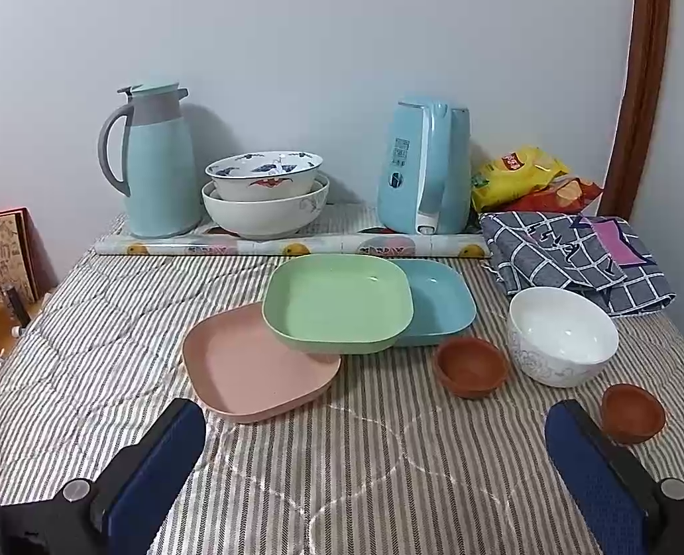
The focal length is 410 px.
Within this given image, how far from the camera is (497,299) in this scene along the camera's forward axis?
0.493m

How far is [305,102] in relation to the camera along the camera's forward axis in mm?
648

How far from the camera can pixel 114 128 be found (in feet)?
2.083

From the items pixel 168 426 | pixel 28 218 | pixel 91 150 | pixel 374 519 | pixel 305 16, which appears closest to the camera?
pixel 168 426

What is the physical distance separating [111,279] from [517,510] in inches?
22.36

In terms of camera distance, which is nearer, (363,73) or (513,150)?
(363,73)

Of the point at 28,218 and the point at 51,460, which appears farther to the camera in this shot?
the point at 28,218

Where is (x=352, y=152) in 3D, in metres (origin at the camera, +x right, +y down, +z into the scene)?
(0.017, -0.220, 0.695)

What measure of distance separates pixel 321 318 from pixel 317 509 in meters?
0.193

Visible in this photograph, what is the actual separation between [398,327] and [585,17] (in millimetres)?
682

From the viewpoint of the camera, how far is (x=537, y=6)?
1.782ft

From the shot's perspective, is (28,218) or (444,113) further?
(28,218)

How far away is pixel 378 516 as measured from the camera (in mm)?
266

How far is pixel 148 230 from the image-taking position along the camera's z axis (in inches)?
23.74

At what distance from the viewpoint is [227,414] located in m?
0.315

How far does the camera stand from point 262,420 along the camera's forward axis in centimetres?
34.0

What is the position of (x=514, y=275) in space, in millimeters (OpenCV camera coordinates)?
(223, -3, 496)

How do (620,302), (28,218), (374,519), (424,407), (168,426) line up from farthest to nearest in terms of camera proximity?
(28,218), (620,302), (424,407), (374,519), (168,426)

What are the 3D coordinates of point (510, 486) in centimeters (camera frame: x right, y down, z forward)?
(13.4, 17.0, 27.9)

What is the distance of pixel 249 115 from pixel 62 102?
39.9 cm

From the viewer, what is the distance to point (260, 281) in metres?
0.523

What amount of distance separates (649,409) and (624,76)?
66.0 cm

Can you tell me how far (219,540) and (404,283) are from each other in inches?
11.70
